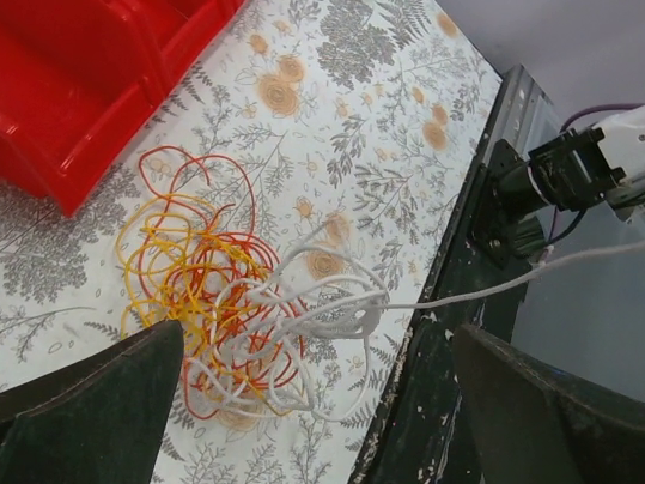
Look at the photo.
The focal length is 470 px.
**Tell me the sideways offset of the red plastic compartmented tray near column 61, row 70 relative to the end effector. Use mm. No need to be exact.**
190 to the left

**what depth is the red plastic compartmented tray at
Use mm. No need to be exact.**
337

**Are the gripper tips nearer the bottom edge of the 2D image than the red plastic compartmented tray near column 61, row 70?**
yes

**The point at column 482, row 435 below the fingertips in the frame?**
yes

